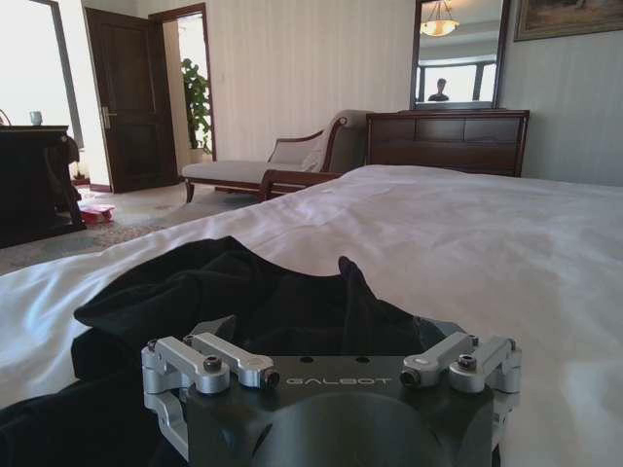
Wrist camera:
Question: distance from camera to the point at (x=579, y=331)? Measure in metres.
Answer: Approximately 0.38 m

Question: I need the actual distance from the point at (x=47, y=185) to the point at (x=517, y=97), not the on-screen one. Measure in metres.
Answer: Approximately 3.72 m

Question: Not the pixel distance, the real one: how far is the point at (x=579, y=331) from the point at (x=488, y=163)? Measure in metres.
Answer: Approximately 2.64 m

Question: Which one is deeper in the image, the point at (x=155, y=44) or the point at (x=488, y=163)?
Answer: The point at (x=155, y=44)

